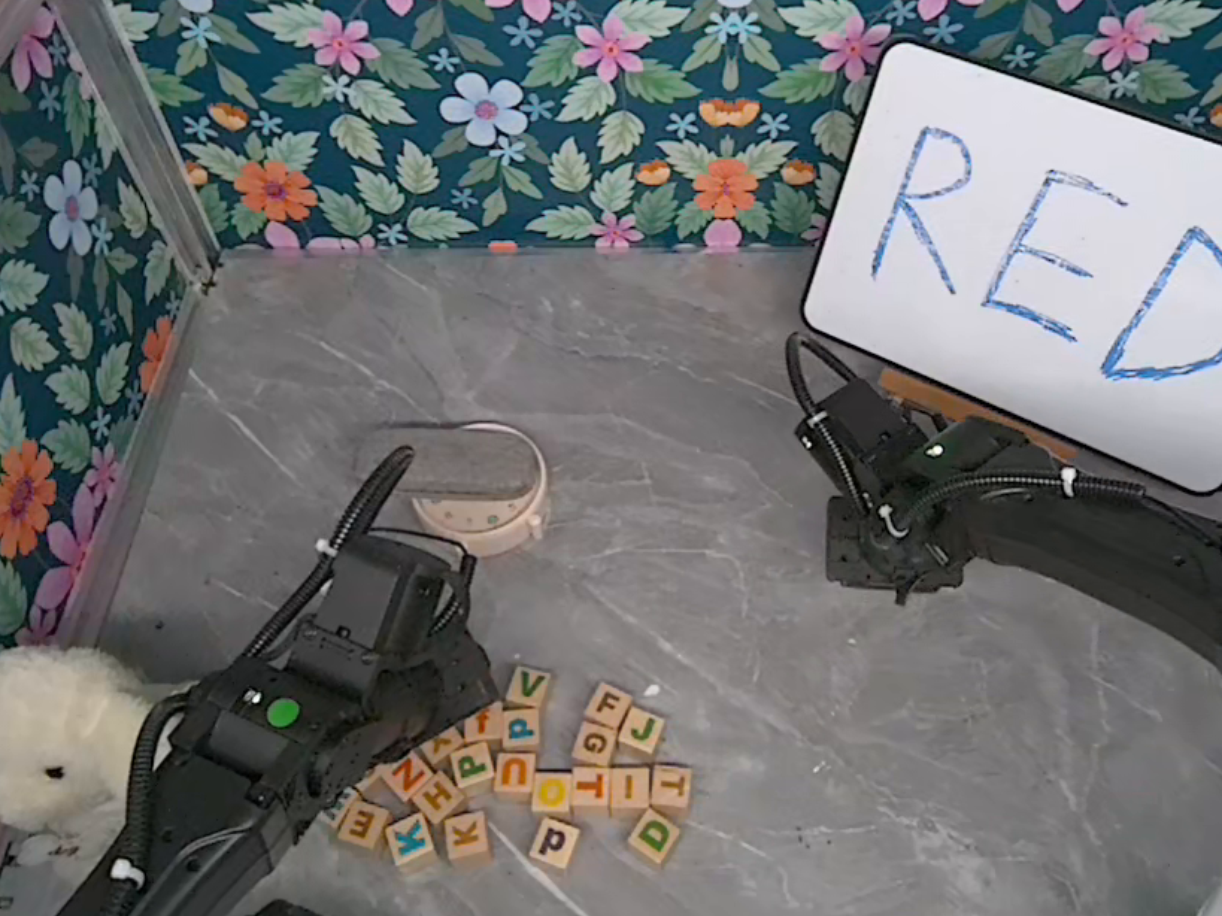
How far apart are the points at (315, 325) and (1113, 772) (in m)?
0.872
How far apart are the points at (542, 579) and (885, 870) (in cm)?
36.8
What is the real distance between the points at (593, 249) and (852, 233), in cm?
34.8
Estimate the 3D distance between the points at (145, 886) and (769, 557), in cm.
60.5
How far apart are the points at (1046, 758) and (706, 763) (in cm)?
27.3
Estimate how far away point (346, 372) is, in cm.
113.2
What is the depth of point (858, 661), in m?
0.929
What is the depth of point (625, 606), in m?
0.962
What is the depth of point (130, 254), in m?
1.140
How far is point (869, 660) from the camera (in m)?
0.931
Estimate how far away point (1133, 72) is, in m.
1.090
